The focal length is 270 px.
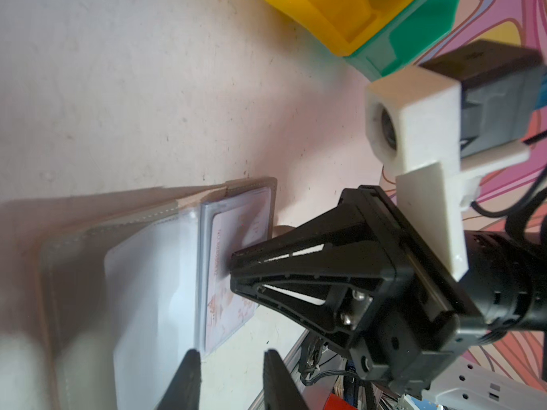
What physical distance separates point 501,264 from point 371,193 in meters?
0.07

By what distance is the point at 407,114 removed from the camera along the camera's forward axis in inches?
4.12

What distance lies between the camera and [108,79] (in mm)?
83

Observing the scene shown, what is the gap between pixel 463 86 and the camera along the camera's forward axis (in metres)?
0.10

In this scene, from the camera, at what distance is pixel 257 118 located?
167 millimetres

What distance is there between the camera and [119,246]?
0.10 metres

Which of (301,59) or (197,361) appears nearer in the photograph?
(197,361)

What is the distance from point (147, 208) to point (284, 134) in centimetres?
12.4

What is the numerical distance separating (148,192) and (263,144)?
92 mm

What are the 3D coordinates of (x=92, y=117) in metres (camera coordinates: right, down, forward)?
(-0.059, -0.027, 0.081)

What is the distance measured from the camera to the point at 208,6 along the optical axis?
4.46 inches

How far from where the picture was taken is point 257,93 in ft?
0.53

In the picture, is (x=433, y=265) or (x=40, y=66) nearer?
(x=40, y=66)

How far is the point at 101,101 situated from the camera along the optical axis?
82 millimetres

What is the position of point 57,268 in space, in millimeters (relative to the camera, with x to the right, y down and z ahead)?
(-74, 20, 82)

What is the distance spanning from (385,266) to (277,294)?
0.06m

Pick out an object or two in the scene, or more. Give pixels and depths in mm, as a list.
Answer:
- card holder (78, 294): 90 mm

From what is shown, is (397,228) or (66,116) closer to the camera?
(66,116)
